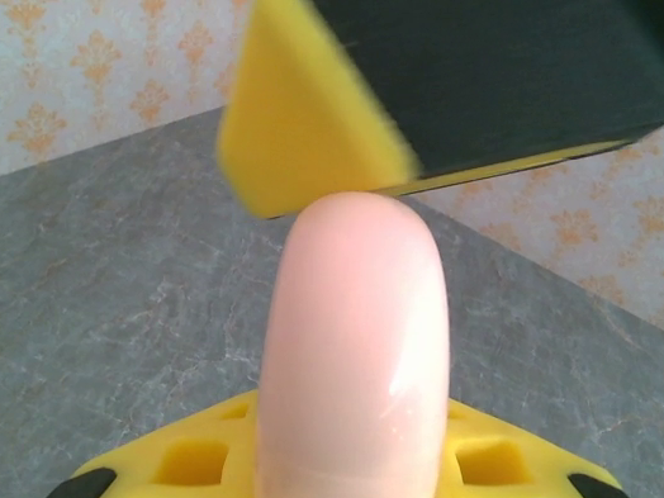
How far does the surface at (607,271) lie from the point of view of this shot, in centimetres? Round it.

About 63cm from the camera.

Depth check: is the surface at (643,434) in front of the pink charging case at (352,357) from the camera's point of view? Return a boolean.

false

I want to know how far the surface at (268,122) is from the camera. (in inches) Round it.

About 3in from the camera.

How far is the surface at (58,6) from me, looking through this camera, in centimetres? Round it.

Maybe 44cm.

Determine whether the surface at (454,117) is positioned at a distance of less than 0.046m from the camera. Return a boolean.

false

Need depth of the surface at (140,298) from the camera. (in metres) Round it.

Roughly 0.40m.

